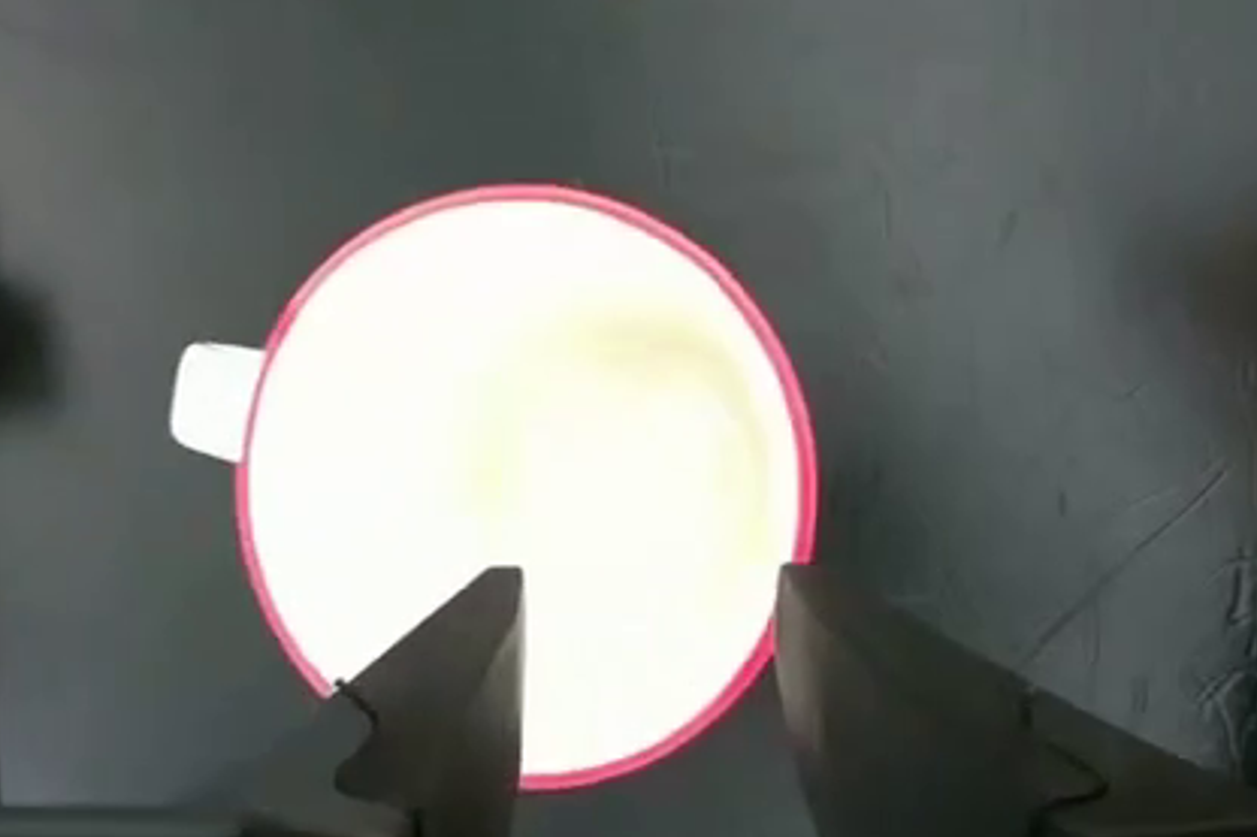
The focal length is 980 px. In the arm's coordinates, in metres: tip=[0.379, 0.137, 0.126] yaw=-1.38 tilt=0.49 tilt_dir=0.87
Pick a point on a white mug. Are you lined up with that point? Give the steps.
White mug: at (527, 481)
Spot straight below the gripper: (688, 578)
Error right in the picture ~ -0.025 m
Error up in the picture ~ 0.013 m
Picture right, in the arm's axes = (cos(yaw), sin(yaw)) = (cos(-1.38), sin(-1.38)) = (0.190, -0.982)
Picture up, in the arm's axes = (-sin(yaw), cos(yaw)) = (0.982, 0.190)
Move = error right * picture right + error up * picture up = -0.025 * (0.190, -0.982) + 0.013 * (0.982, 0.190) = (0.008, 0.027) m
Target = tip + move = (0.379, 0.137) + (0.008, 0.027) = (0.387, 0.164) m
Length of the move = sqrt(0.008**2 + 0.027**2) = 0.028 m
Lined up (within 0.02 m)? 0.028 >= 0.02, so no
